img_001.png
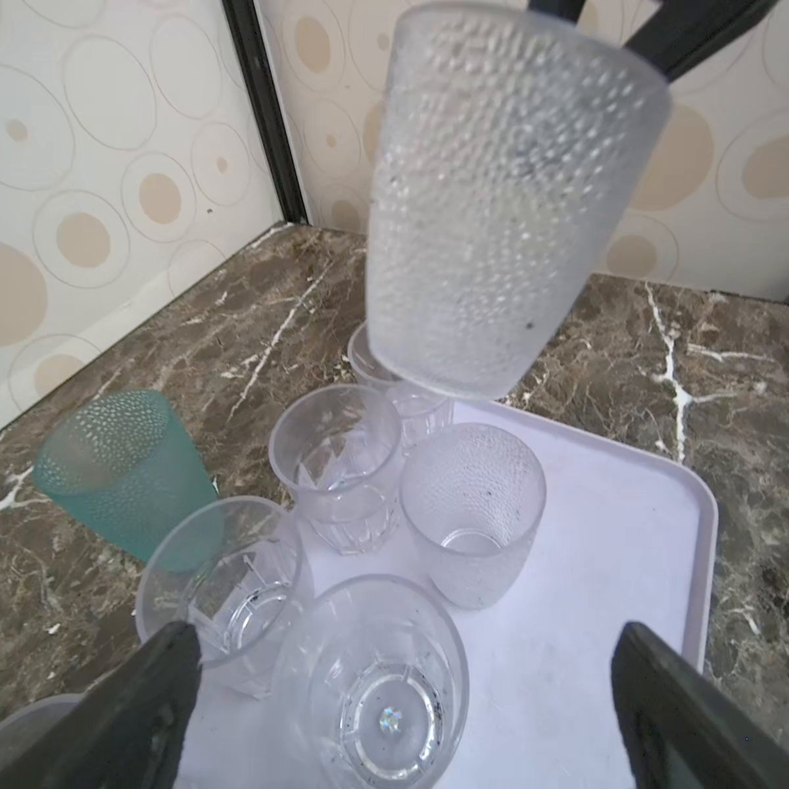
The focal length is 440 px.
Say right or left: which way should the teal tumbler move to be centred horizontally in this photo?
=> right
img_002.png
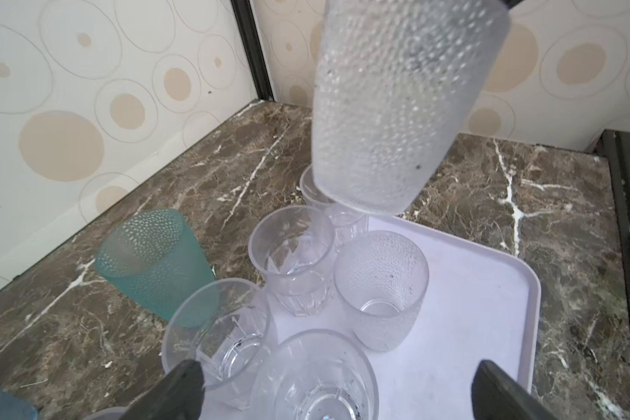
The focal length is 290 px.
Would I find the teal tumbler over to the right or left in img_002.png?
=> left
